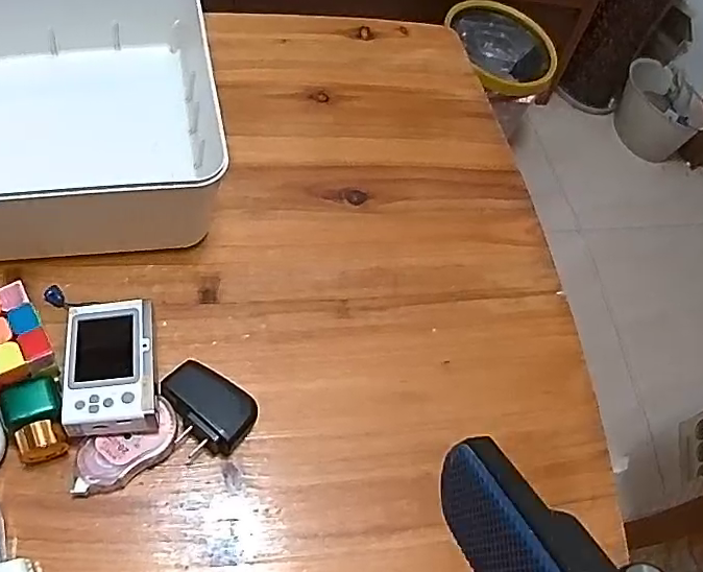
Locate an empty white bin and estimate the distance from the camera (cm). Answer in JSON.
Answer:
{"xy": [10, 128], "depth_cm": 45.9}

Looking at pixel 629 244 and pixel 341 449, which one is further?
pixel 629 244

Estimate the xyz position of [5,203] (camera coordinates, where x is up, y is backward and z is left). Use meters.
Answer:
(0.049, -0.339, 0.202)

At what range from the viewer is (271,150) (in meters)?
0.51

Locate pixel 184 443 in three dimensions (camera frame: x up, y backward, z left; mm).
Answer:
(-97, -377, 99)

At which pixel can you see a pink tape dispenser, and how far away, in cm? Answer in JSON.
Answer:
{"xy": [117, 454], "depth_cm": 34.6}

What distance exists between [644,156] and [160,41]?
1.47 metres

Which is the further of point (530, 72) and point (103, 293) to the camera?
point (530, 72)

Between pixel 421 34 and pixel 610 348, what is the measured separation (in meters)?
0.90

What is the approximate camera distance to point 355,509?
0.38 meters

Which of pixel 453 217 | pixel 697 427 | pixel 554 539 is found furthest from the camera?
pixel 697 427

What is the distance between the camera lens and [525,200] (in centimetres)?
54.6

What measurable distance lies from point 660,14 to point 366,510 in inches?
59.20

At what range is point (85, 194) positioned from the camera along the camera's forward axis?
35.4 centimetres

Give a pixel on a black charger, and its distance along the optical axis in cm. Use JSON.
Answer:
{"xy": [211, 405], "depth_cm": 36.9}

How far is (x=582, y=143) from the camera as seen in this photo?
1591mm

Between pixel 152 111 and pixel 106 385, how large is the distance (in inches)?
10.01

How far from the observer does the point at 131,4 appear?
491 millimetres

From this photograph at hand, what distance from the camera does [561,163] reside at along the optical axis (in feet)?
5.03

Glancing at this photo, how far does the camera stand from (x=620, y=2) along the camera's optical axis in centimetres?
138.1
